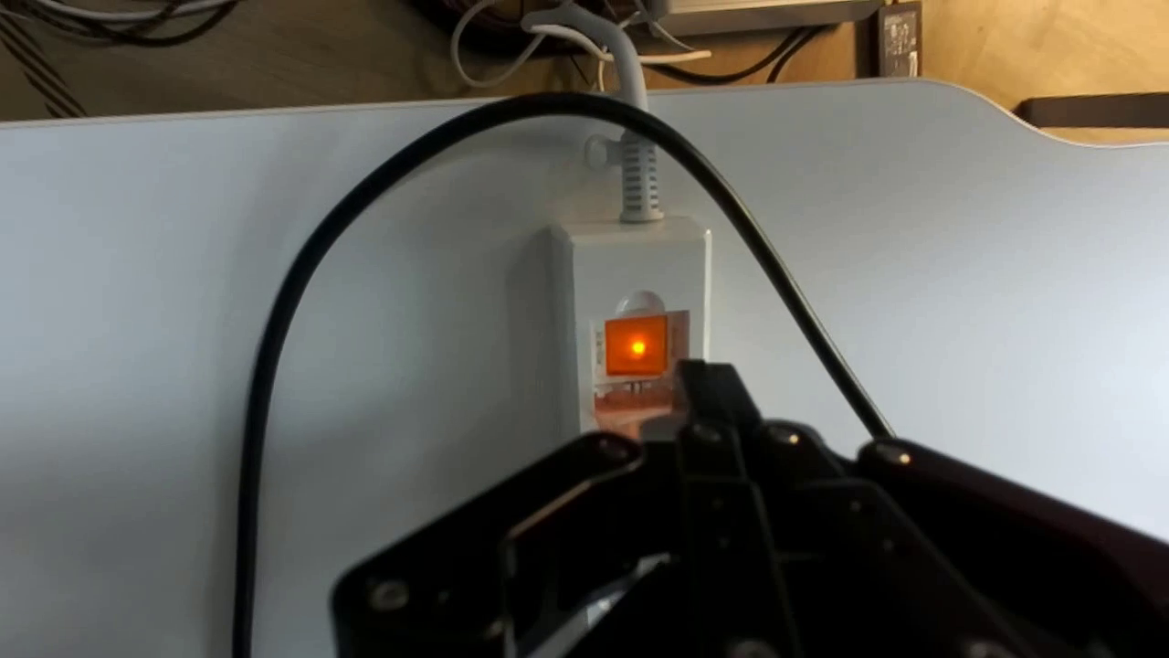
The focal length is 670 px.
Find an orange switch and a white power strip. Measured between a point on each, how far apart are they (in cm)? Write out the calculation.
Orange switch: pixel (635, 334), depth ≈ 21.8 cm
White power strip: pixel (631, 266), depth ≈ 21.0 cm
Offset across the image ≈ 2.2 cm
Depth offset = 21.8 - 21.0 = 0.8 cm
Straight-line distance = √(offset across the image² + depth offset²) = √(2.2² + 0.8²) = 2.3 cm
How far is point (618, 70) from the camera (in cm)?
22.9
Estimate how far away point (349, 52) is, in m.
0.87
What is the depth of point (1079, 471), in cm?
31.9
